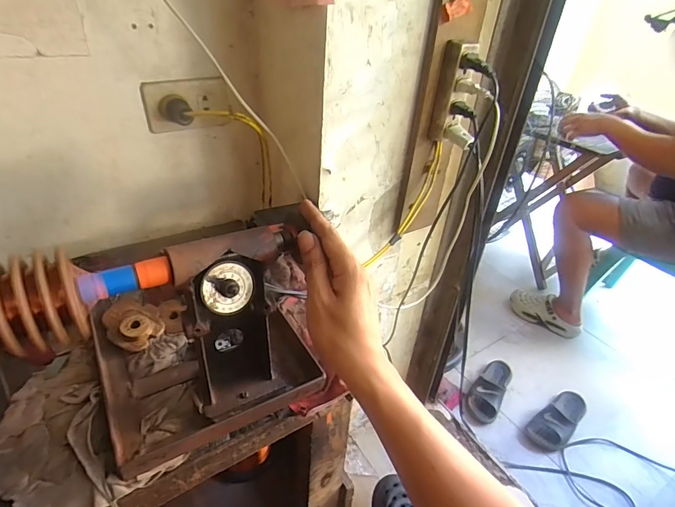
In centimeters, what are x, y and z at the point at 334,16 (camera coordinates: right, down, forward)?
(-0.3, -26.4, 44.0)

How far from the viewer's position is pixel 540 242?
254.4 cm

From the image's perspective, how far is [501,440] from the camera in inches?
48.11

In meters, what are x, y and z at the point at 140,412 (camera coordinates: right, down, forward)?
(-0.195, 0.158, 0.394)

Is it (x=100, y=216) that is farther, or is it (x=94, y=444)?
(x=100, y=216)

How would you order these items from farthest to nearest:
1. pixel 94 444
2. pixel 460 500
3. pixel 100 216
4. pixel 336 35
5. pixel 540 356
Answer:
pixel 540 356 → pixel 100 216 → pixel 336 35 → pixel 94 444 → pixel 460 500

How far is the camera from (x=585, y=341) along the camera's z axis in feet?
5.285

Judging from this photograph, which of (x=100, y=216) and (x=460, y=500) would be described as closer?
(x=460, y=500)

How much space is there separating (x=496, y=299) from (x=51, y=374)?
64.05 inches

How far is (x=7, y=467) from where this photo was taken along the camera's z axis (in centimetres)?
34.8

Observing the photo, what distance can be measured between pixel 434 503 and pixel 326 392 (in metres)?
0.168

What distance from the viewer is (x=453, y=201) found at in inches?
29.24

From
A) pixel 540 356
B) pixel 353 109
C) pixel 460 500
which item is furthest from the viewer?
pixel 540 356

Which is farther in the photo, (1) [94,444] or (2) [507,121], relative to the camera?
(2) [507,121]

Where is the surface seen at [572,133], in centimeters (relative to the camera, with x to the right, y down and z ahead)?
(83.8, -42.8, 140.2)

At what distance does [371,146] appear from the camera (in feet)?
1.867

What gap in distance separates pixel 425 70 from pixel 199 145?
0.361m

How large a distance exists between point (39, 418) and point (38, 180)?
32.8 cm

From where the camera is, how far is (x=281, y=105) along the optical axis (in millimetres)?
588

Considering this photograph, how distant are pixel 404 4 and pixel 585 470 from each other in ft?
4.318

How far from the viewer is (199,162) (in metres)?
0.642

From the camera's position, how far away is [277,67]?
1.856ft

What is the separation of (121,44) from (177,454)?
0.494 m
